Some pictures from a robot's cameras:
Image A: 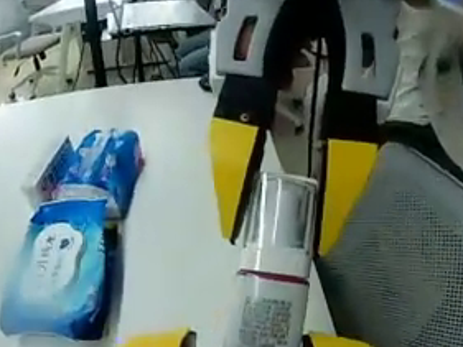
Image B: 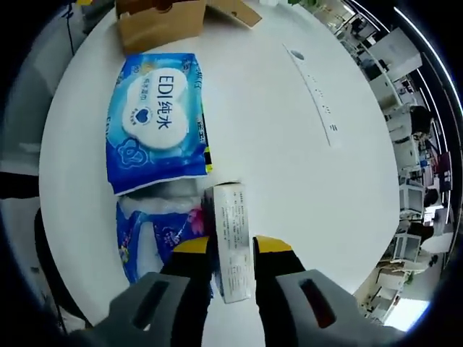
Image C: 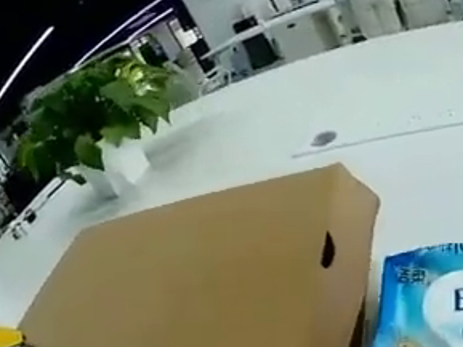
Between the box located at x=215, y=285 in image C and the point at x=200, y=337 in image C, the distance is 28 mm.
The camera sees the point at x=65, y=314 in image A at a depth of 277 mm.
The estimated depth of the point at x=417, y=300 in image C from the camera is 155 mm.
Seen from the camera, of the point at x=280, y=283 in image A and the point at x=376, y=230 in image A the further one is the point at x=376, y=230 in image A.
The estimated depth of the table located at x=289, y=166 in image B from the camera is 213 mm.
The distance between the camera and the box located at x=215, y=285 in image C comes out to 155 mm.
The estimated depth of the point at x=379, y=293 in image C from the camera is 211 mm.
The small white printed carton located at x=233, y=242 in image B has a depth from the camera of 116 mm.
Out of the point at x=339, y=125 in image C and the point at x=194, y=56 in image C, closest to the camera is the point at x=339, y=125 in image C.
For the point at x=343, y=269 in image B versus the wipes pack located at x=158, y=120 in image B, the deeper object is the point at x=343, y=269 in image B.
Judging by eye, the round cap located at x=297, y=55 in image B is 279 mm from the camera.
